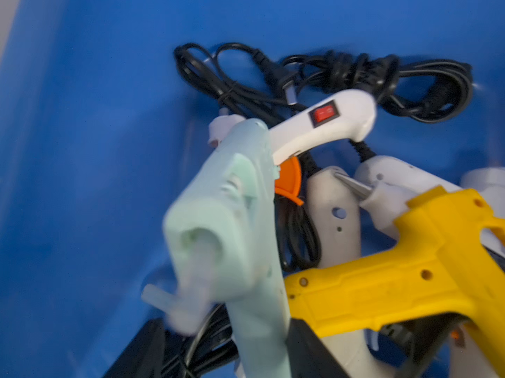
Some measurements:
Give the fingertip-relative position of the yellow glue gun at (x=412, y=271), gripper frame. [centimeters] Answer: 9.5 cm to the right / 0.2 cm up / 2.5 cm forward
